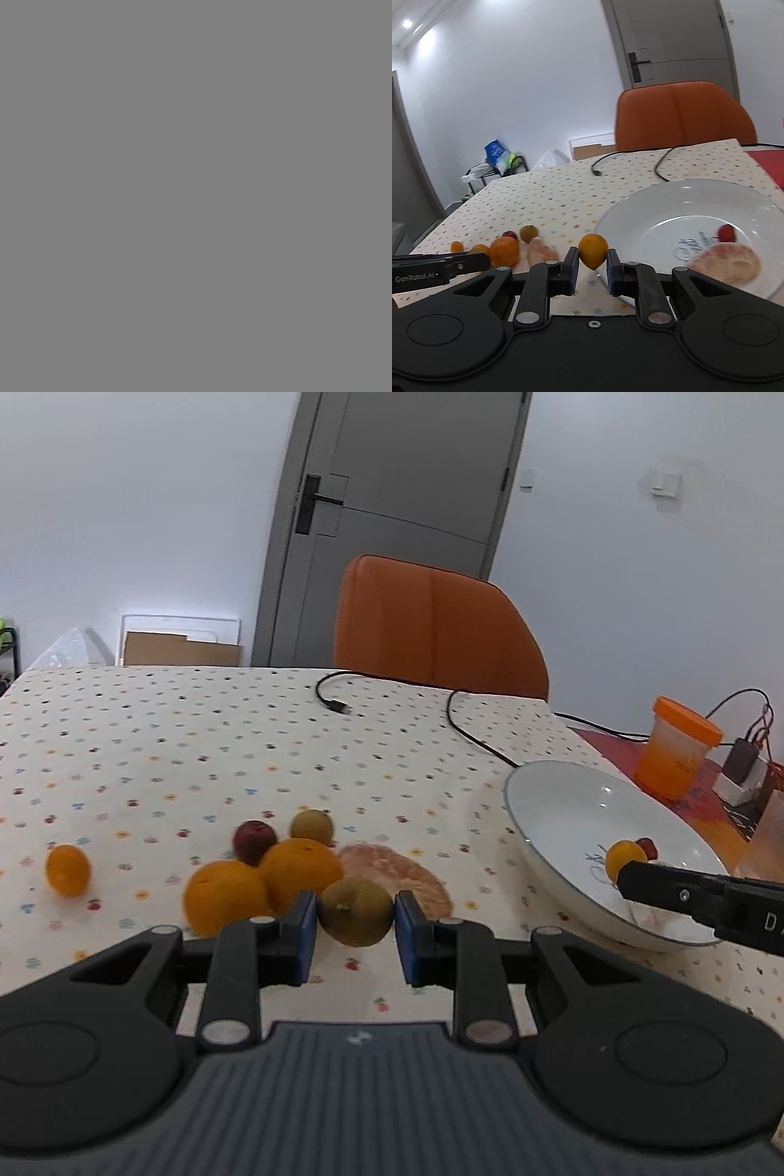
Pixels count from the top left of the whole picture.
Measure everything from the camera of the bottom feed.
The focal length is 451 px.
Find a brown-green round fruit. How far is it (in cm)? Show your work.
Pixel: (355, 913)
Edge pixels: (355, 878), (355, 947)
Span in the image = 947 - 878 = 69 px
Physical span: about 2.3 cm
Distance = focal length * physical span / span in the image = 451 * 2.3 / 69 = 15.0 cm
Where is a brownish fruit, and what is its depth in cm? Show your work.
Pixel: (310, 825)
Edge pixels: (292, 820), (333, 830)
Span in the image = sqrt((333 - 292)^2 + (830 - 820)^2) = 42 px
Physical span: about 2.5 cm
Distance = focal length * physical span / span in the image = 451 * 2.5 / 42 = 26.8 cm
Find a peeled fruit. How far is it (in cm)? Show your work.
Pixel: (394, 875)
Edge pixels: (337, 848), (453, 903)
Span in the image = sqrt((453 - 337)^2 + (903 - 848)^2) = 128 px
Physical span: about 7.0 cm
Distance = focal length * physical span / span in the image = 451 * 7.0 / 128 = 24.7 cm
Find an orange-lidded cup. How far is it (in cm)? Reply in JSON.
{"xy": [677, 748], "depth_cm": 44.2}
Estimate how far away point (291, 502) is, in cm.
135.7
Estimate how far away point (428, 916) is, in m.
0.220
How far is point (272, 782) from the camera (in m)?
0.316
